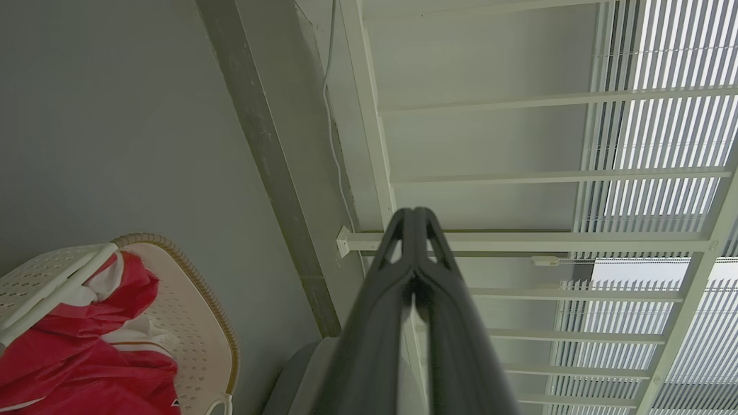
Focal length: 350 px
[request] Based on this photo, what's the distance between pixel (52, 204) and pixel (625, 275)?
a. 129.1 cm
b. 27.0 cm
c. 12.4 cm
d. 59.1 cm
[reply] a. 129.1 cm
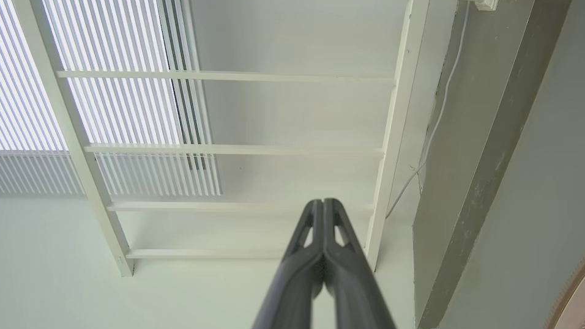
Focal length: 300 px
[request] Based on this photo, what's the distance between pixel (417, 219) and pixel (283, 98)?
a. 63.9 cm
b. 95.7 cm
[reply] a. 63.9 cm
